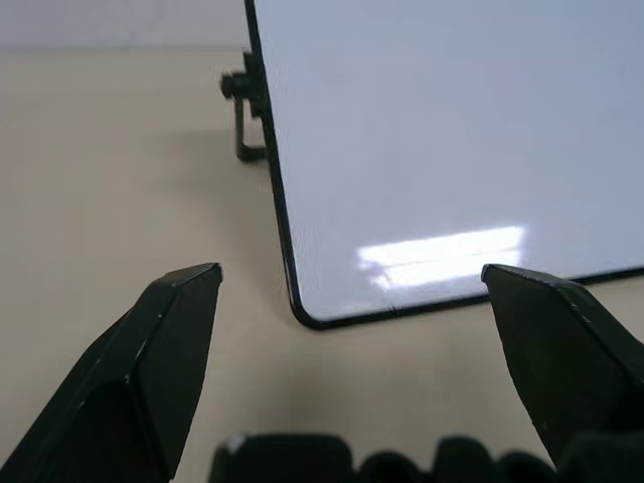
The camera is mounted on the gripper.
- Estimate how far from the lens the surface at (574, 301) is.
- 0.071 meters
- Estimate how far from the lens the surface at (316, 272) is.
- 0.173 meters
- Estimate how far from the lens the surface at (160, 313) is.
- 0.067 meters
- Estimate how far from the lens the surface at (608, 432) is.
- 0.062 meters
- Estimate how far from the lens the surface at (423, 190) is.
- 0.192 meters
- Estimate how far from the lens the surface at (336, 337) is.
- 0.173 meters
